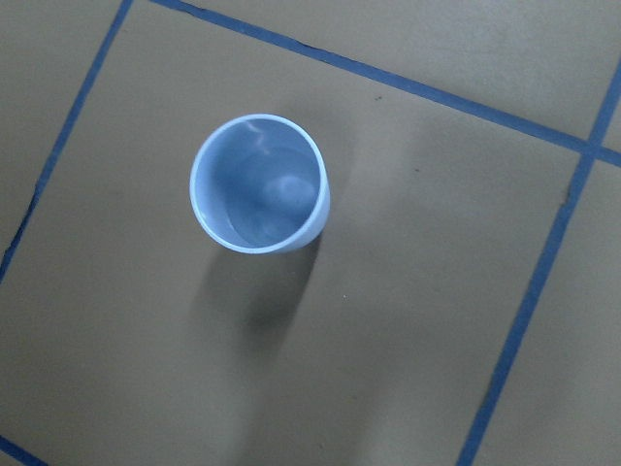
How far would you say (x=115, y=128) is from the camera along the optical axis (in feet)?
1.260

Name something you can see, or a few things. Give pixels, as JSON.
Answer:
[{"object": "water", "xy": [273, 198]}]

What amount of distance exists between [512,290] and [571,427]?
0.100 m

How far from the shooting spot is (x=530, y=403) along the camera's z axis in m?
0.315

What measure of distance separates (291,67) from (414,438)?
0.300 m

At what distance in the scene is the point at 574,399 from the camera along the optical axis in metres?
0.311

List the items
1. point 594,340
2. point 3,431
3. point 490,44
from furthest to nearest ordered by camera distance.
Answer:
point 3,431, point 490,44, point 594,340

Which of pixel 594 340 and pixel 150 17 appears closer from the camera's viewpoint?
pixel 594 340

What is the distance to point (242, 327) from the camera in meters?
0.350

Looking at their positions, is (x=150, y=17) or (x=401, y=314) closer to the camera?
(x=401, y=314)

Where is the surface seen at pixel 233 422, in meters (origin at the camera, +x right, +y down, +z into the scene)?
(-0.060, 0.146, 0.343)

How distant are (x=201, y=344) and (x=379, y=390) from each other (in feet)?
0.465

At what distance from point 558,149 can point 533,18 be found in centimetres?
10.4

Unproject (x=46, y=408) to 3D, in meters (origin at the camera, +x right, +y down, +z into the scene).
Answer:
(-0.218, 0.145, 0.367)

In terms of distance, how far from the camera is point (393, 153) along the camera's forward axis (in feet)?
1.138

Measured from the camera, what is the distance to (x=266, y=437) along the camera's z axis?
1.111ft

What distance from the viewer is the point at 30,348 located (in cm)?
37.5

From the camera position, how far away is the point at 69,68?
397mm
